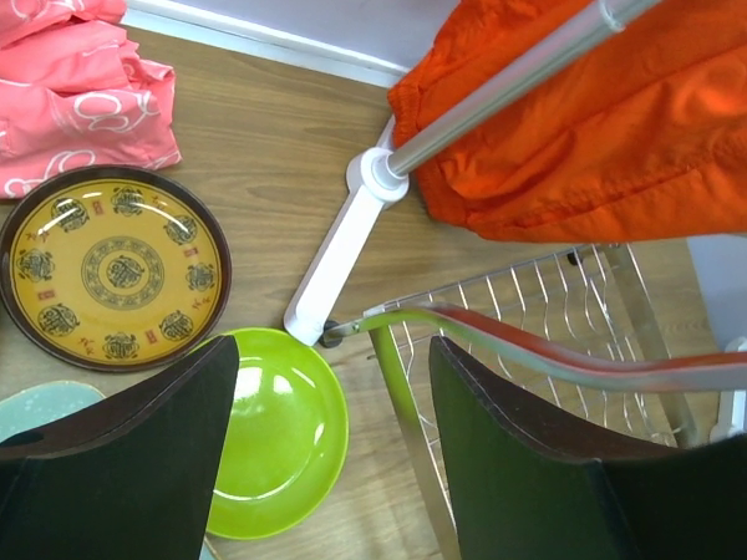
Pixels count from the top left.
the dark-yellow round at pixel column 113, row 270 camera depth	350 millimeters.
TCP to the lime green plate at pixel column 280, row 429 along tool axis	76 millimeters.
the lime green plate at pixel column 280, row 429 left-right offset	Left 49 millimeters.
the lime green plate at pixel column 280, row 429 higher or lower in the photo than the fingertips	Lower.
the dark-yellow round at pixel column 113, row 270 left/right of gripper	Left.
